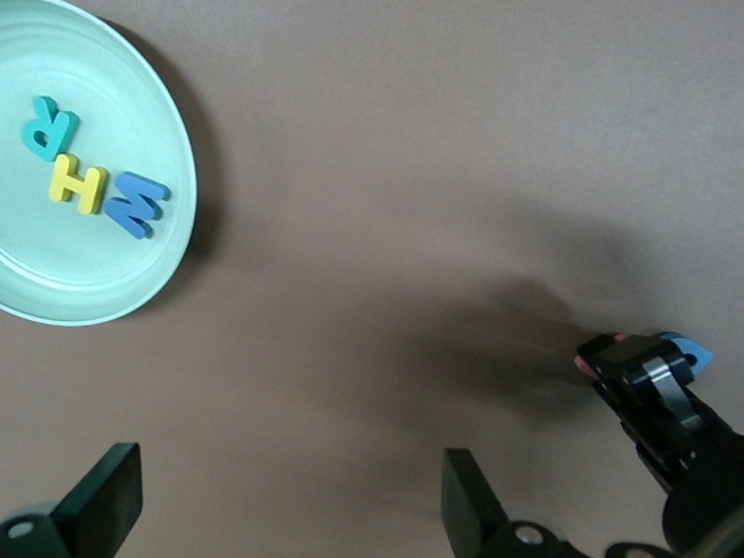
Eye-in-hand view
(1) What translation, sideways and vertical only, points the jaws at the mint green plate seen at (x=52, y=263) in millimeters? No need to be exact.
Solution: 178 millimeters left, then 56 millimeters up
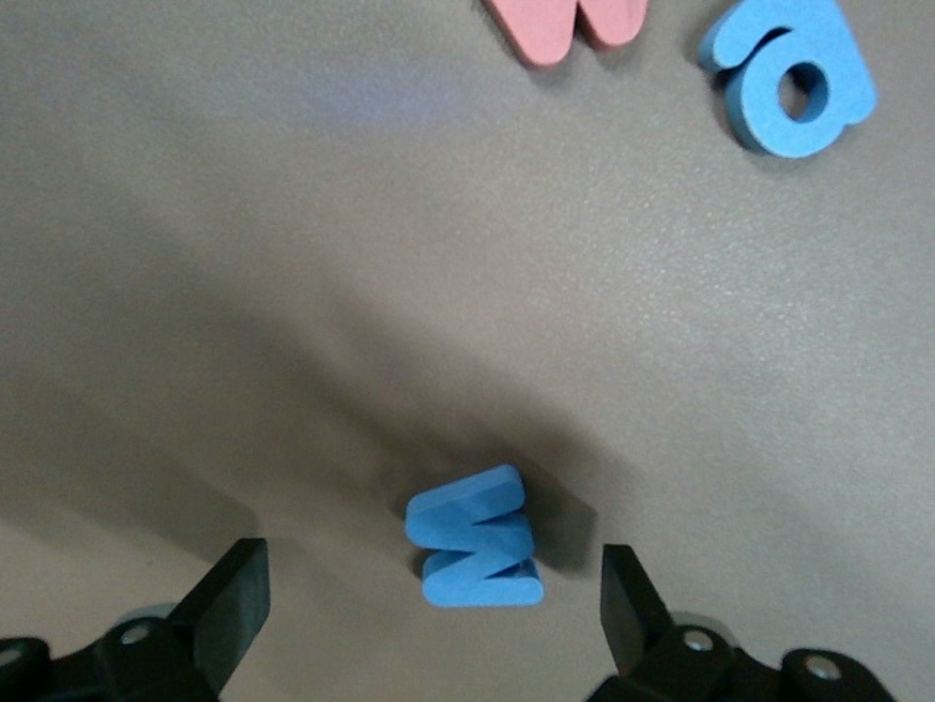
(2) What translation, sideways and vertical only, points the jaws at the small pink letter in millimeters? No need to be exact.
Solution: 23 millimeters right, then 129 millimeters up
